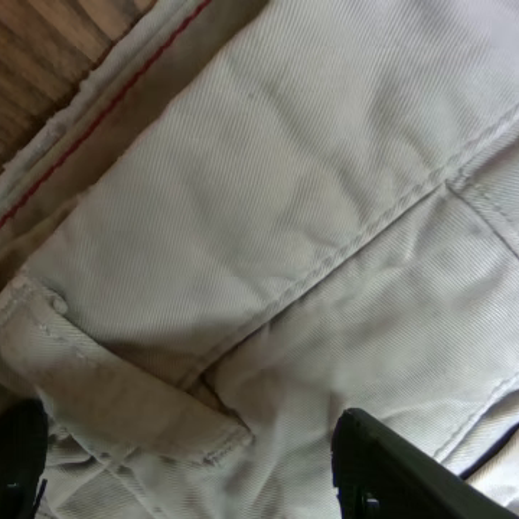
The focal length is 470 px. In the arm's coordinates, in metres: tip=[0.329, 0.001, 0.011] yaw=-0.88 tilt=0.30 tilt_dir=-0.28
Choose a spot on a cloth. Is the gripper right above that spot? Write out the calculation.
Cloth: at (356, 238)
Spot straight below the gripper: (189, 426)
Gap right in the picture ≈ 0.030 m
Gap up in the picture ≈ 0.039 m
Picture right, in the arm's axes = (cos(yaw), sin(yaw)) = (cos(-0.88), sin(-0.88)) = (0.637, -0.771)
Picture up, in the arm's axes = (-sin(yaw), cos(yaw)) = (0.771, 0.637)
Move = gap right × picture right + gap up × picture up = 0.030 × (0.637, -0.771) + 0.039 × (0.771, 0.637) = (0.049, 0.002) m
Goal = tip + move = (0.329, 0.001) + (0.049, 0.002) = (0.378, 0.003) m
Length of the move = √(0.049² + 0.002²) = 0.049 m
Lined up (within 0.02 m)? 0.049 ≥ 0.02, so no
